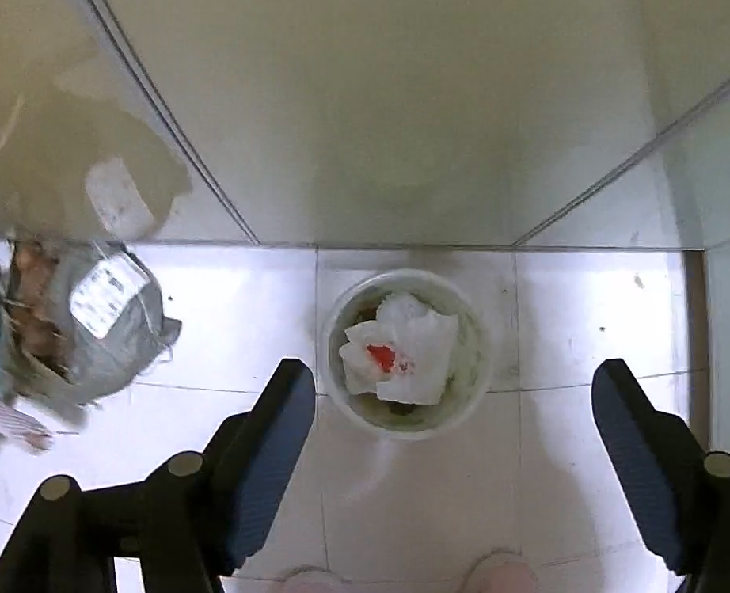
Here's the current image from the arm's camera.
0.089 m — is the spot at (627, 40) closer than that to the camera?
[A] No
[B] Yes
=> A
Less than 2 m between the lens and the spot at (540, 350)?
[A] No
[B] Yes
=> B
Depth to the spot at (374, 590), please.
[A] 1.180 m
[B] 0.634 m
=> B
